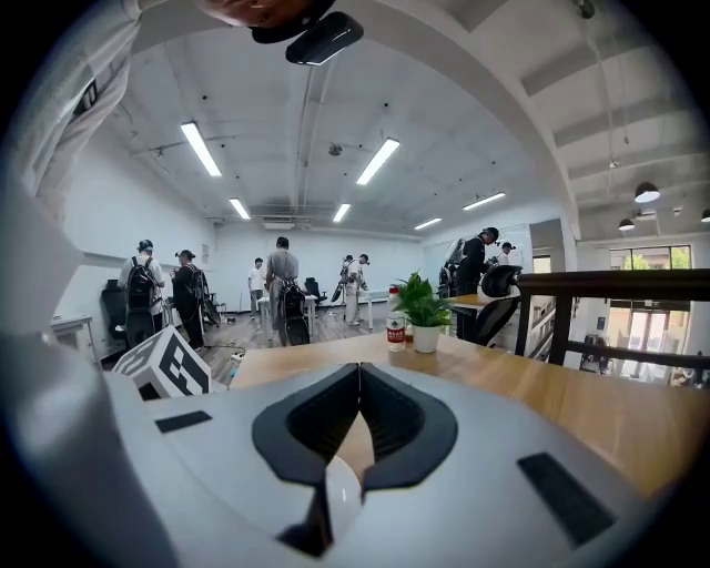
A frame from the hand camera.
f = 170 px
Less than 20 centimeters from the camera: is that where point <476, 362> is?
no

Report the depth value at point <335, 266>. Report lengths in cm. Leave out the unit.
583.0

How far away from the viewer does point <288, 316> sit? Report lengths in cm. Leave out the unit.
206.6

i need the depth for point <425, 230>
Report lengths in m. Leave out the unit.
6.308

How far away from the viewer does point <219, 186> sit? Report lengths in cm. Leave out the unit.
308.3

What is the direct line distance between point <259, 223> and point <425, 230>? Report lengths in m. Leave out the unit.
6.187

